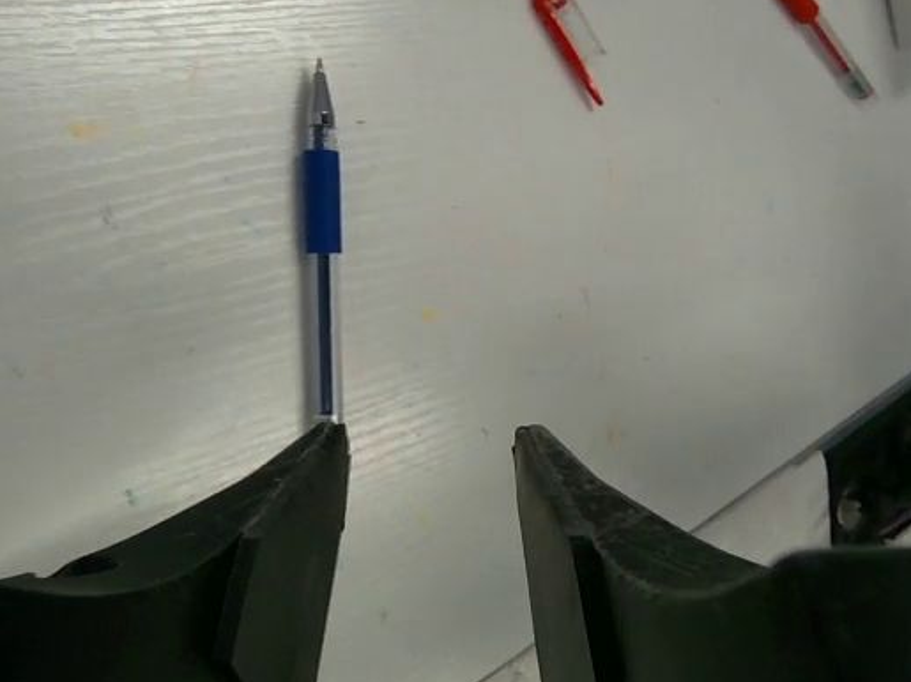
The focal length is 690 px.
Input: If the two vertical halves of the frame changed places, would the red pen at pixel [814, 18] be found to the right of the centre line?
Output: no
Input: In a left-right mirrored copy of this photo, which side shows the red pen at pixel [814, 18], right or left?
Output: left
